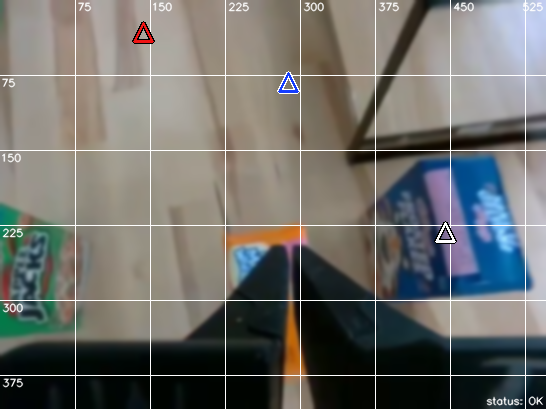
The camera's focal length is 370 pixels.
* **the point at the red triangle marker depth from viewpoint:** 37 centimeters
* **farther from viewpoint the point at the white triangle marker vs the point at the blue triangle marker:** the point at the blue triangle marker
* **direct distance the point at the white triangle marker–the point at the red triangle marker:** 34 centimeters
